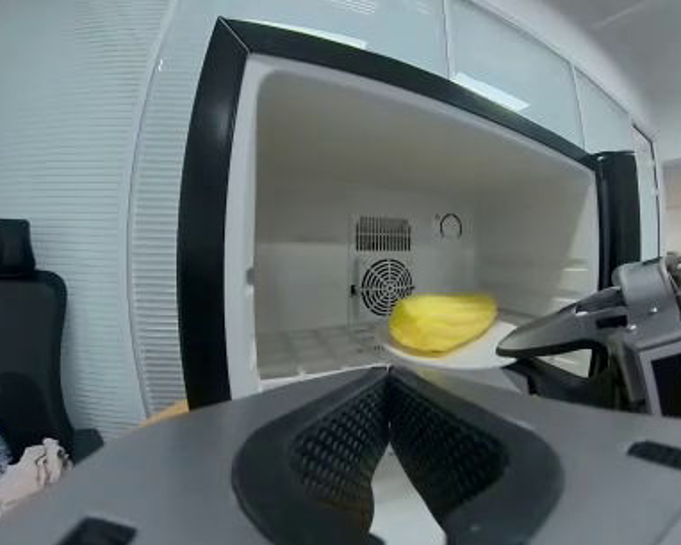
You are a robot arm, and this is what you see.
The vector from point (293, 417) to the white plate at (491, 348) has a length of 18.3cm.
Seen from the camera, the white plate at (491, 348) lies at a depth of 19.7cm.
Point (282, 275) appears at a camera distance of 32.0cm.
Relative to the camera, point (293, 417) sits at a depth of 7.7cm.
